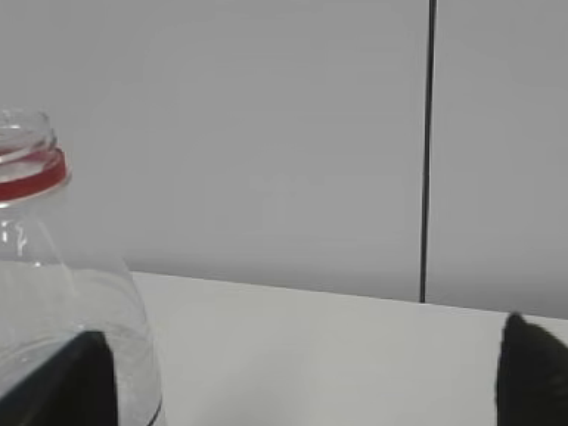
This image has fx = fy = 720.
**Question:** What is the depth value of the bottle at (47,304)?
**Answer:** 21 centimeters

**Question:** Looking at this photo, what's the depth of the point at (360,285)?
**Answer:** 57 centimeters

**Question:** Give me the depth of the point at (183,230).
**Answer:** 61 centimeters

